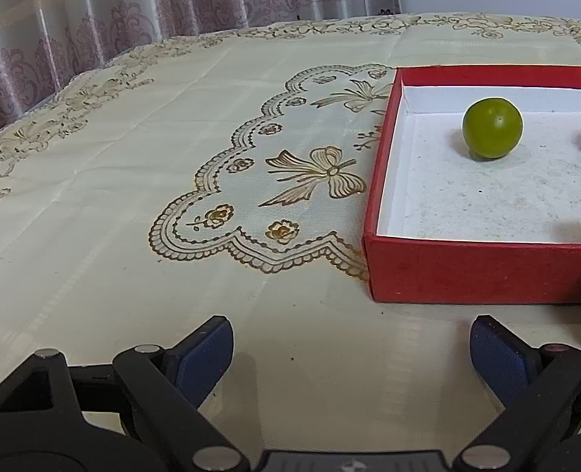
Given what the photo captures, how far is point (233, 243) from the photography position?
230mm

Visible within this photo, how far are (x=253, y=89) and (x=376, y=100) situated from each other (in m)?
0.129

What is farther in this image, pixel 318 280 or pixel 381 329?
pixel 318 280

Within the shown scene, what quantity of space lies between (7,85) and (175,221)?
65.4 cm

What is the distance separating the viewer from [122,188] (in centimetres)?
30.4

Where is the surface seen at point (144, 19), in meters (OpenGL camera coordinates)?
(-0.303, 0.420, -0.809)

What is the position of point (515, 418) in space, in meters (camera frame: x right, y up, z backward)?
(0.037, -0.031, -0.066)

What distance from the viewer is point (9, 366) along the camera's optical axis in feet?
0.613

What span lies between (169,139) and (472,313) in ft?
0.899

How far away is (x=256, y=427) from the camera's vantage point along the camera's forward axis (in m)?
0.146

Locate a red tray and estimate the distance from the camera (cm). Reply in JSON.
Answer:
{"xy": [486, 275], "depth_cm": 15.3}

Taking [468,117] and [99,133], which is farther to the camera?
[99,133]

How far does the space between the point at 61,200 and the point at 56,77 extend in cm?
53.7

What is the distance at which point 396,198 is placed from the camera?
23.2 centimetres

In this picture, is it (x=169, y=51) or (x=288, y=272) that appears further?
(x=169, y=51)

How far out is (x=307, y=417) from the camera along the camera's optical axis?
0.477 feet

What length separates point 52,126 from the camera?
1.497 feet

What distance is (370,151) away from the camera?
276mm
